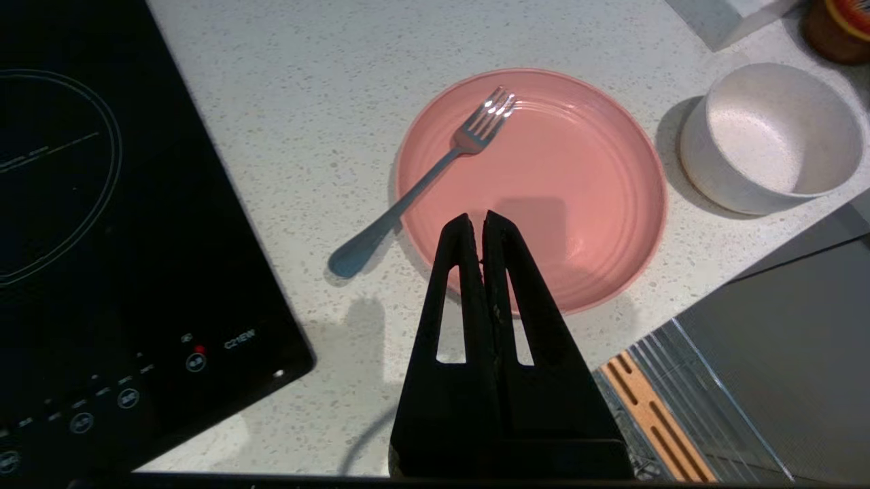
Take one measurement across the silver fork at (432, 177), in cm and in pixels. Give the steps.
Physical span ≈ 20.2 cm
Edge pixels: (336, 274), (514, 95)
Span in pixels = sqrt((514 - 336)^2 + (274 - 95)^2) = 252 px
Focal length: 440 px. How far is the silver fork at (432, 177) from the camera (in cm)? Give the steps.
Depth = focal length * physical span / span in pixels = 440 * 20.2 / 252 = 35.3 cm
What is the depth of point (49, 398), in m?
0.292
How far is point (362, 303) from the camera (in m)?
0.320
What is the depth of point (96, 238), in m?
0.328
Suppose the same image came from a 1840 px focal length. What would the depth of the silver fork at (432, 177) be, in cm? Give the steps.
Depth = focal length * physical span / span in pixels = 1840 * 20.2 / 252 = 147.5 cm
